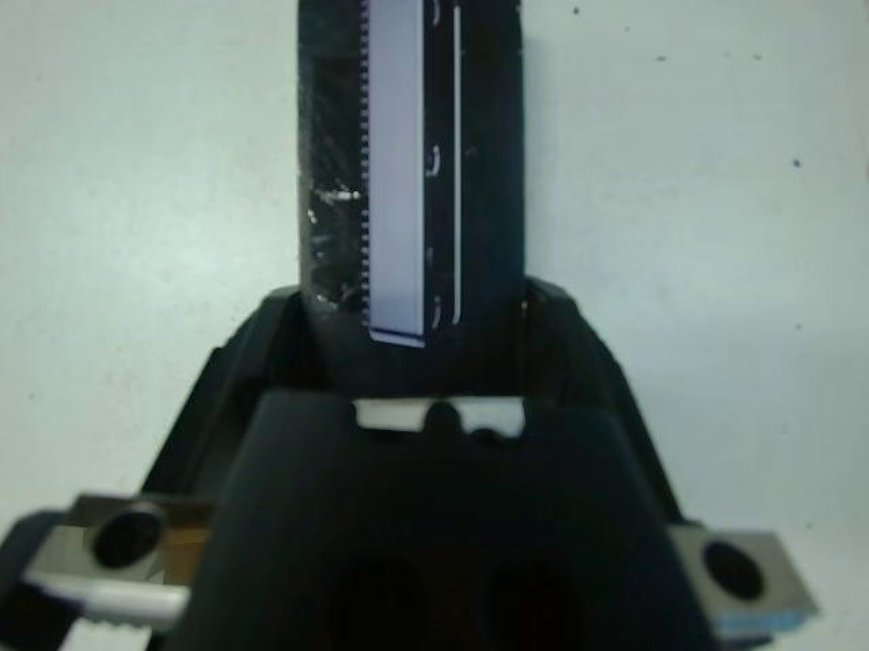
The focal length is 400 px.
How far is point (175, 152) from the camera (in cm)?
11.6
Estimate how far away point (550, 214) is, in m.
0.12
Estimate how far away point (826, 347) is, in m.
0.13
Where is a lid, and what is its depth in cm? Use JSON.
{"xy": [408, 164], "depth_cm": 9.7}
